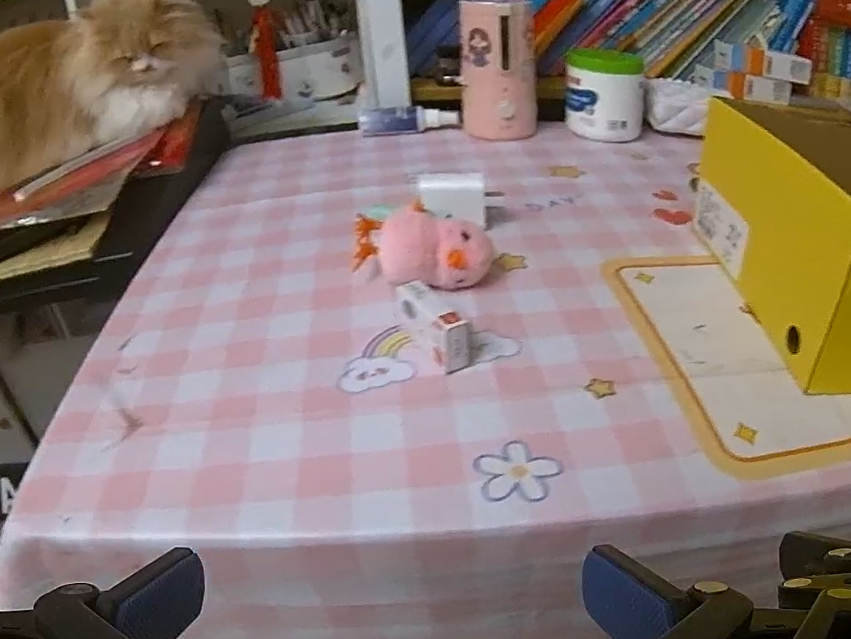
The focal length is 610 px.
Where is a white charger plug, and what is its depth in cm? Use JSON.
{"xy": [457, 196], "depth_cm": 45.5}
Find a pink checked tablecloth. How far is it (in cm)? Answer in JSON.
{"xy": [270, 448], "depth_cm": 31.5}
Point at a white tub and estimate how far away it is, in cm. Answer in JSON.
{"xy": [604, 95], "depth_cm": 60.3}
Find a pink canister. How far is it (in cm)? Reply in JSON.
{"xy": [497, 67], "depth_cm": 59.4}
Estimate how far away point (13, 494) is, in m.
0.883
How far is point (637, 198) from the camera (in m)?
0.520
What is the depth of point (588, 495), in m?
0.276
